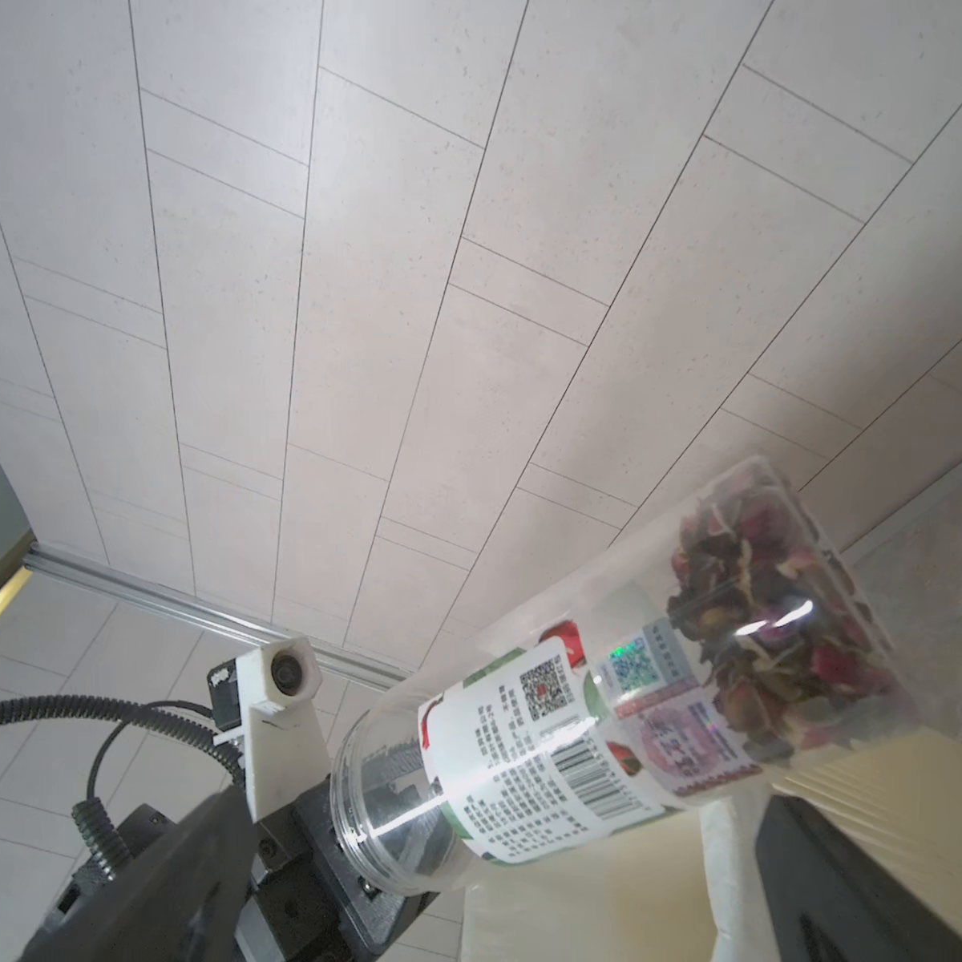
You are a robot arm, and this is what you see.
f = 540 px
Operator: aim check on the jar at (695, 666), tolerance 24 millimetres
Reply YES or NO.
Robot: NO
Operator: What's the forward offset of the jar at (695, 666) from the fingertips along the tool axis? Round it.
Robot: 3 centimetres
